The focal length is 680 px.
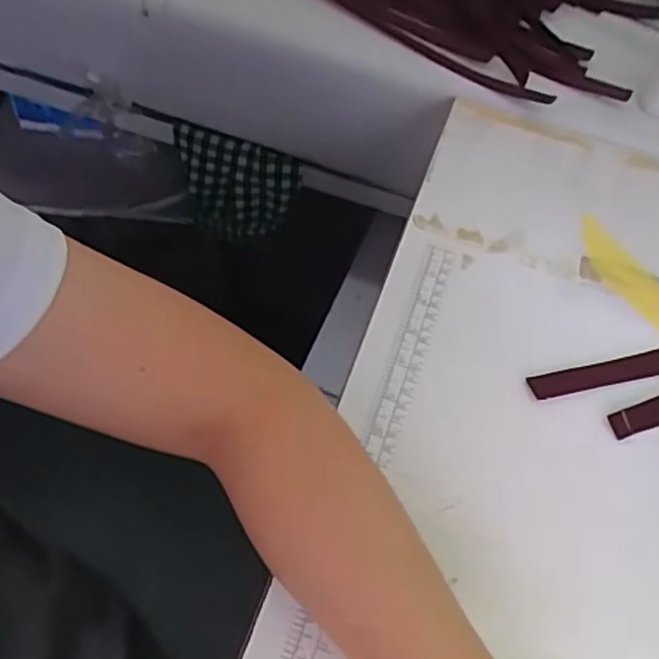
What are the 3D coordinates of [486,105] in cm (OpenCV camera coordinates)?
(13.1, -18.7, 56.7)

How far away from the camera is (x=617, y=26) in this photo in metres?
0.670

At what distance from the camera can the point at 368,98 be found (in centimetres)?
59.4

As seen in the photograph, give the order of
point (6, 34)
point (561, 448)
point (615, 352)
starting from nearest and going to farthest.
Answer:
point (561, 448)
point (615, 352)
point (6, 34)

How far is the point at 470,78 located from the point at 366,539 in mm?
419

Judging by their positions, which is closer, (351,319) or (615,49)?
(615,49)

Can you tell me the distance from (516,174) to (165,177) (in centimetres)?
44.5

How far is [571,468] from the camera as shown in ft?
1.298

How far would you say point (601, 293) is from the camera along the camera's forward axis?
47.3cm

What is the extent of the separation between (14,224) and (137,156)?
56.1cm

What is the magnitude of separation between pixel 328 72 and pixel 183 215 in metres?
0.318

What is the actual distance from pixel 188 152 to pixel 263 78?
14.7 cm

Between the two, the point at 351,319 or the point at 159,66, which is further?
the point at 351,319

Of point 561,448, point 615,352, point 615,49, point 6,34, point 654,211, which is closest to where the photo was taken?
point 561,448

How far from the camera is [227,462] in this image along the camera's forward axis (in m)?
0.336

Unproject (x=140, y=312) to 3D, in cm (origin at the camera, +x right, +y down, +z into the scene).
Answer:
(-9.0, -0.8, 32.3)

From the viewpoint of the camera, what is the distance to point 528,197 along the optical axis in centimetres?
51.4

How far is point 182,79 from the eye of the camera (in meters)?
0.652

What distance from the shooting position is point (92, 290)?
316 mm

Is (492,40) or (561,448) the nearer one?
(561,448)

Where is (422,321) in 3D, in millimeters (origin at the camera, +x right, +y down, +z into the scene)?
(59, -5, 437)

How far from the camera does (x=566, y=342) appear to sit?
44.5 centimetres
